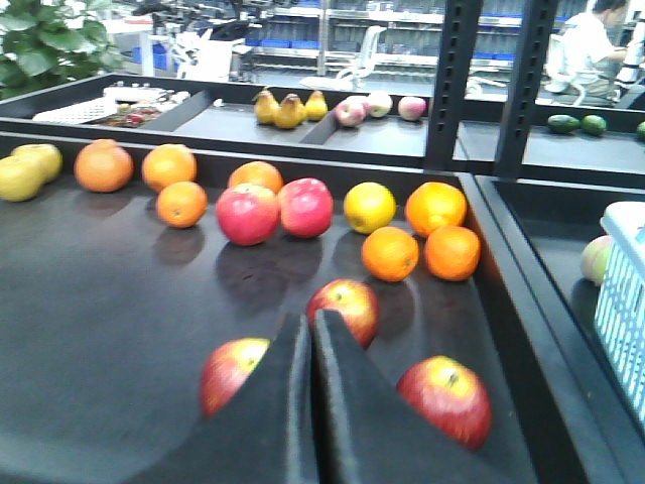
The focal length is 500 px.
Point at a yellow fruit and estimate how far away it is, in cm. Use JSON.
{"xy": [370, 204], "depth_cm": 78.4}
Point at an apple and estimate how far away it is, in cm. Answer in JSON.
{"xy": [353, 297], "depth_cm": 49.8}
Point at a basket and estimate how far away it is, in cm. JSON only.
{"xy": [619, 320], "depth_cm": 52.0}
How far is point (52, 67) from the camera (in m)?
2.32
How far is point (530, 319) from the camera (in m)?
0.49
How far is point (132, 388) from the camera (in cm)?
47.1
